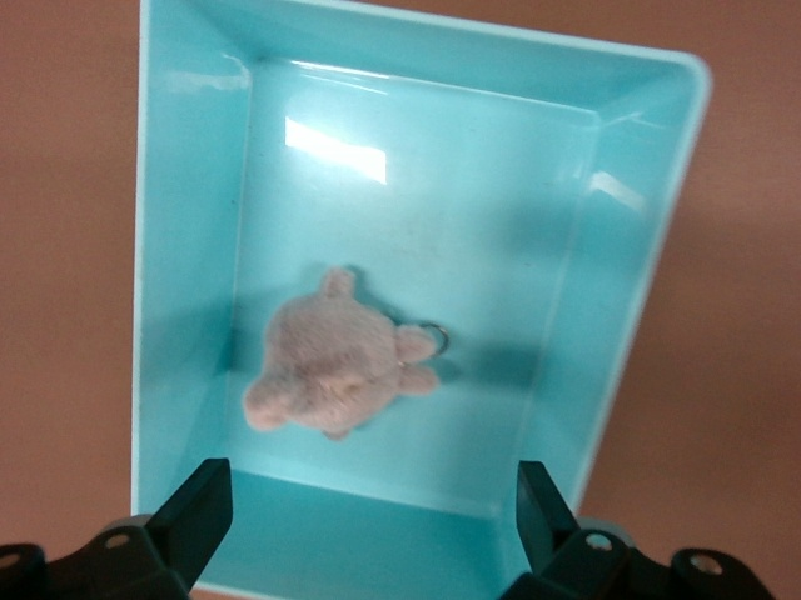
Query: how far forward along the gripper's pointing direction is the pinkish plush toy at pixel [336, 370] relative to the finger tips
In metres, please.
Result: 0.118 metres
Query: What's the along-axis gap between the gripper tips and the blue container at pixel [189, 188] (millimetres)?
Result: 109 millimetres
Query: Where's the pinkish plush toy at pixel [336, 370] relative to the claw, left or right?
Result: Left
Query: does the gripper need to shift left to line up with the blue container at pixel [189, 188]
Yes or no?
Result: Yes
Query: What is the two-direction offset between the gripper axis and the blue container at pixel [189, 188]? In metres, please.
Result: 0.107 metres to the left; 0.117 metres up
